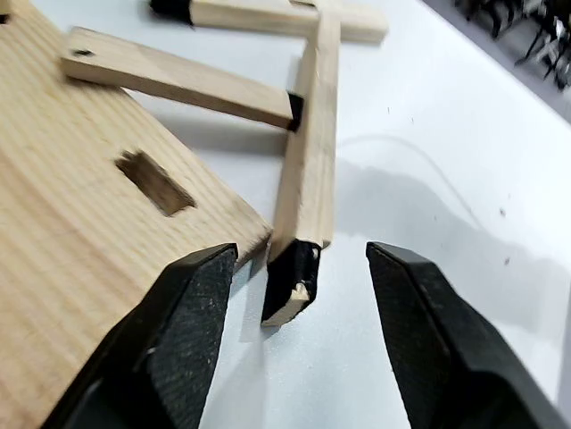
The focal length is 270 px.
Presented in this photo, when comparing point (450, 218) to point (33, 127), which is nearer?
point (33, 127)

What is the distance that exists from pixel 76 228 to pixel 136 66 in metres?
0.092

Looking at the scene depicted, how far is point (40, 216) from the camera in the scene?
10.5 centimetres

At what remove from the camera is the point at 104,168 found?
4.84 inches

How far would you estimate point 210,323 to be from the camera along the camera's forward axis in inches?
3.04

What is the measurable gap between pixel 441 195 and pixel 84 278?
0.816ft

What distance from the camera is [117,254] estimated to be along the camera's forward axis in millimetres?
108

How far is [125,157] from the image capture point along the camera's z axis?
0.129 metres

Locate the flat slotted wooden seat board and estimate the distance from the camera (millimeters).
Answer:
[72, 242], 105 millimeters

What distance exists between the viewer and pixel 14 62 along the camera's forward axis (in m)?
0.131

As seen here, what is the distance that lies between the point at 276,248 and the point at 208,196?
43mm

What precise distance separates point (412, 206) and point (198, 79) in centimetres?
17.4

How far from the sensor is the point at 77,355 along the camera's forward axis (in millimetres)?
90

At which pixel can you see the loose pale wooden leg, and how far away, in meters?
[310,152], 0.147 meters

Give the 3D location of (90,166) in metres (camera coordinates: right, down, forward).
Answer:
(-0.091, -0.029, 0.121)

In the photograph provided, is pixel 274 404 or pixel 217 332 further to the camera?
pixel 274 404

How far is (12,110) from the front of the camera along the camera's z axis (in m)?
0.120

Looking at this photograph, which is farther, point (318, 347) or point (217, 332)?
point (318, 347)

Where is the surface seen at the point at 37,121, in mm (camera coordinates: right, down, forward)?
(-117, -50, 122)
